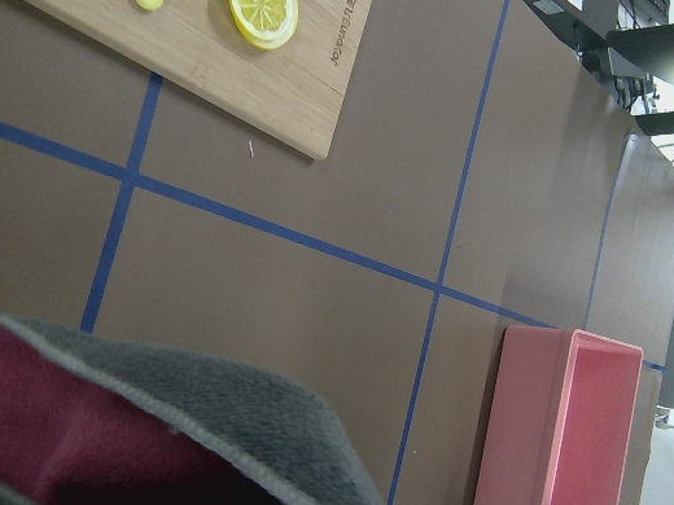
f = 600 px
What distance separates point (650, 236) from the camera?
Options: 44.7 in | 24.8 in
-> 44.7 in
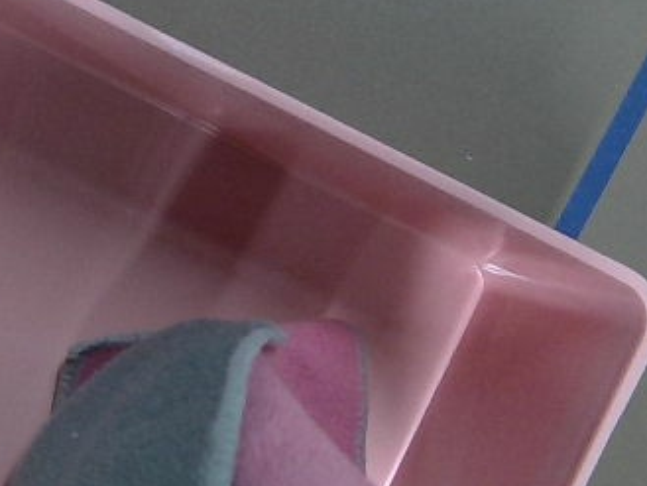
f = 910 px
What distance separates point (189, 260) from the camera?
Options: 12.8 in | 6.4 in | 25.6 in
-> 12.8 in
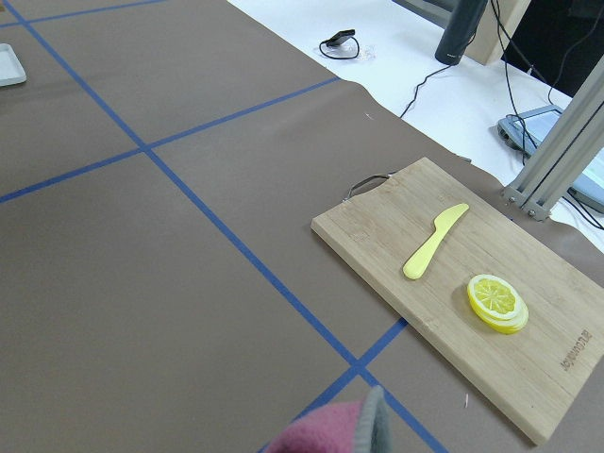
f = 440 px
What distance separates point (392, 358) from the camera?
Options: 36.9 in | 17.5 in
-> 17.5 in
